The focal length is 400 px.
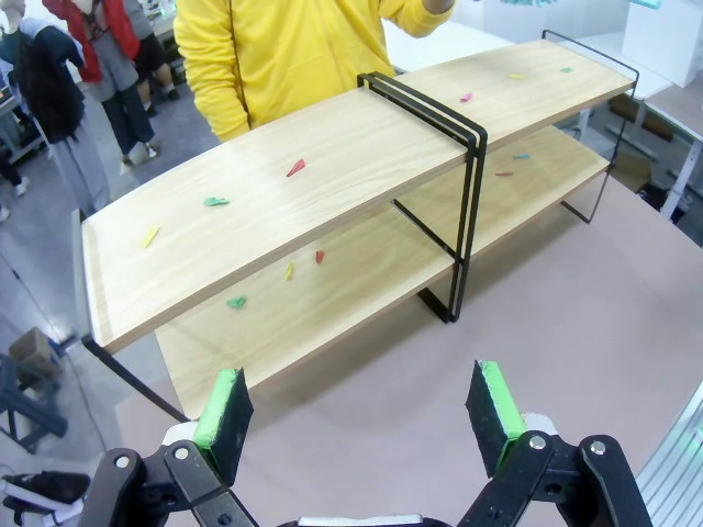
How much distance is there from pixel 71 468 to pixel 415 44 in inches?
92.49

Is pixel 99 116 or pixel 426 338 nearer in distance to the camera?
pixel 426 338

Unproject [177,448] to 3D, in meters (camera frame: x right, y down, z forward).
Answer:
(-0.044, 0.046, 0.088)

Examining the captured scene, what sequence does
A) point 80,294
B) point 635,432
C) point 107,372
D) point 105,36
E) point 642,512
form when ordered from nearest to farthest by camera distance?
1. point 642,512
2. point 80,294
3. point 635,432
4. point 107,372
5. point 105,36

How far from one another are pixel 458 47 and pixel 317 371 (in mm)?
1386

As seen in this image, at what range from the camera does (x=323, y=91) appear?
2.571ft

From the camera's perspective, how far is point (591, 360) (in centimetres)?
56.9

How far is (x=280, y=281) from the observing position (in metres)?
0.542

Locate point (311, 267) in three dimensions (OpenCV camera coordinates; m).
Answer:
(-0.056, -0.003, 0.552)

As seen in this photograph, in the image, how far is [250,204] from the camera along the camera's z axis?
368 millimetres

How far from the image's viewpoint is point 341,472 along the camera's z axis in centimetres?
51.8

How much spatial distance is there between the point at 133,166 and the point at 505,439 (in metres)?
3.234

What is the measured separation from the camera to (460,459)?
510mm

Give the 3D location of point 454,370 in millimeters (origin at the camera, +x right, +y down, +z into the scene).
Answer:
(161, 158, 596)

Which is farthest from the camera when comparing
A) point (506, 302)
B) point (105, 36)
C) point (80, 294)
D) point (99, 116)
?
point (99, 116)

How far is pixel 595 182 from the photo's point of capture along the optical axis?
821mm

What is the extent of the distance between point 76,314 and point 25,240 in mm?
1211

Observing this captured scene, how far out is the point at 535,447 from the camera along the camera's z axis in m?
0.087

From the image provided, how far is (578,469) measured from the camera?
0.083 metres

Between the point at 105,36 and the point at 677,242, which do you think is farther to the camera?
the point at 105,36

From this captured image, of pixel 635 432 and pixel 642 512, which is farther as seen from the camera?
pixel 635 432

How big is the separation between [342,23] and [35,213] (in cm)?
315.5

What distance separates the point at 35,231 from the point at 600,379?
3.413 m
